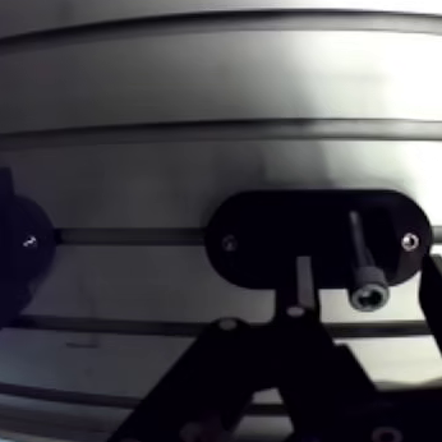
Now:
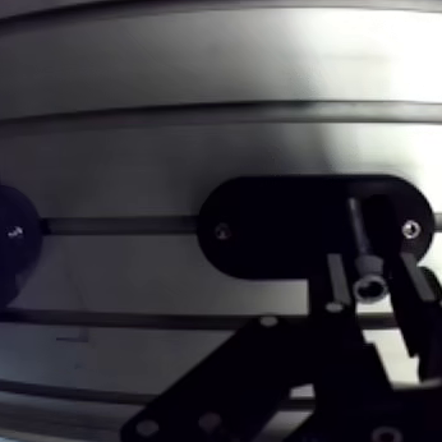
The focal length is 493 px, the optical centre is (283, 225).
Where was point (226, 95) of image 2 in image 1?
[233, 113]
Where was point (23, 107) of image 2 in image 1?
[37, 122]
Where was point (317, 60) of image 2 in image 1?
[320, 80]
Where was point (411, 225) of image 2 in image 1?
[410, 238]
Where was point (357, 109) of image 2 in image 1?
[358, 126]
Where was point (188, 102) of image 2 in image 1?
[197, 120]
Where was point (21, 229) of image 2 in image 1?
[35, 238]
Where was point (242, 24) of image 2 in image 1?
[247, 46]
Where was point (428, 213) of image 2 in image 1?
[426, 226]
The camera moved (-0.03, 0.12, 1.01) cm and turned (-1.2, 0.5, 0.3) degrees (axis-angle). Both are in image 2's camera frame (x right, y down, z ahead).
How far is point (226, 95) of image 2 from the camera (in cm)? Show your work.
Match in image 1: (233, 113)
Lens distortion: too large to triangulate
Depth by eye ≈ 20.2 cm
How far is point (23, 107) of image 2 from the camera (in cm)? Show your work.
Match in image 1: (37, 122)
Lens distortion: too large to triangulate
Depth by eye ≈ 20.3 cm
